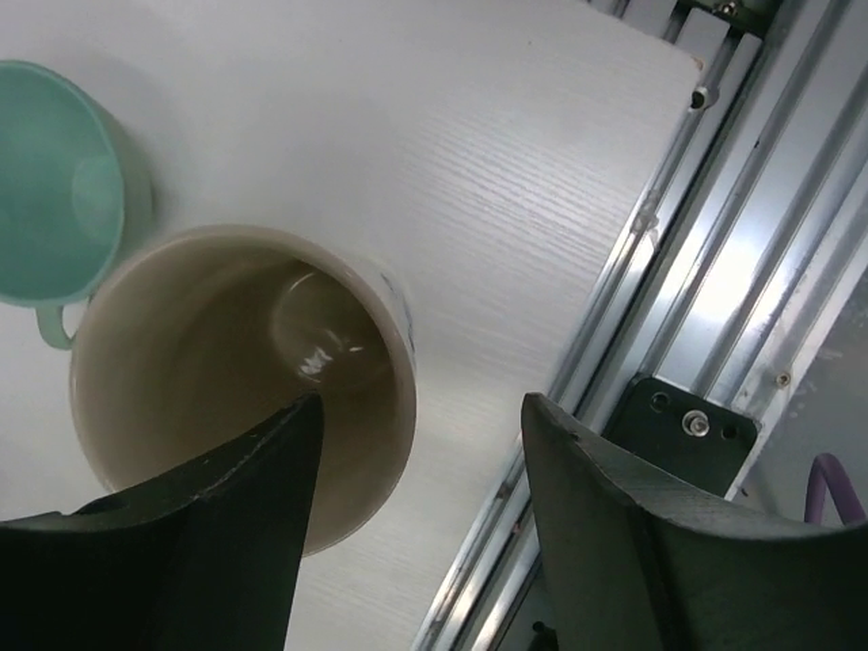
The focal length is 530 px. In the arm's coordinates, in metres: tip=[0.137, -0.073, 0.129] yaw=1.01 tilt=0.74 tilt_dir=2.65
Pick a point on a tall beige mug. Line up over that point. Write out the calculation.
Tall beige mug: at (224, 322)
Where the gripper would land: (420, 402)
Error right in the image ≈ -0.084 m
Error up in the image ≈ 0.013 m
Image right, in the arm's axes = (cos(yaw), sin(yaw)) = (cos(1.01), sin(1.01)) = (0.532, 0.847)
Image up, in the arm's axes = (-sin(yaw), cos(yaw)) = (-0.847, 0.532)
Move = error right · image right + error up · image up = -0.084 · (0.532, 0.847) + 0.013 · (-0.847, 0.532) = (-0.056, -0.064) m
Target = tip + move = (0.137, -0.073) + (-0.056, -0.064) = (0.081, -0.137) m
Distance to move = √((-0.056)² + (-0.064)²) = 0.085 m
Lined up before the move (within 0.02 m)? 0.085 ≥ 0.02, so no
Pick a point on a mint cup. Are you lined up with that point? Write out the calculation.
Mint cup: at (73, 175)
Where the gripper would land: (420, 402)
Error right in the image ≈ -0.179 m
Error up in the image ≈ 0.079 m
Image right, in the arm's axes = (cos(yaw), sin(yaw)) = (cos(1.01), sin(1.01)) = (0.532, 0.847)
Image up, in the arm's axes = (-sin(yaw), cos(yaw)) = (-0.847, 0.532)
Move = error right · image right + error up · image up = -0.179 · (0.532, 0.847) + 0.079 · (-0.847, 0.532) = (-0.162, -0.110) m
Target = tip + move = (0.137, -0.073) + (-0.162, -0.110) = (-0.025, -0.183) m
Distance to move = √((-0.162)² + (-0.110)²) = 0.196 m
Lined up (within 0.02 m)? 0.196 ≥ 0.02, so no
